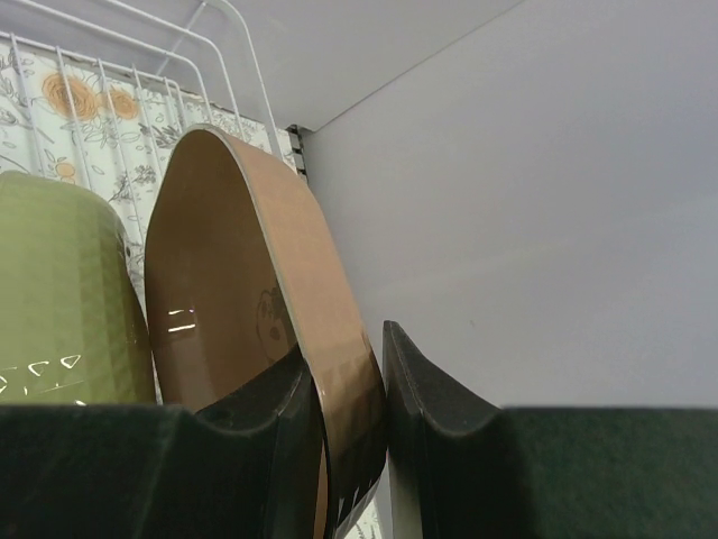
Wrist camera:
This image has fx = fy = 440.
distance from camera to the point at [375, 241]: 0.545 m
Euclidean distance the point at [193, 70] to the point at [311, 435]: 0.431 m
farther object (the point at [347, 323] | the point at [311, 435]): the point at [347, 323]
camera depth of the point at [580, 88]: 0.413 m
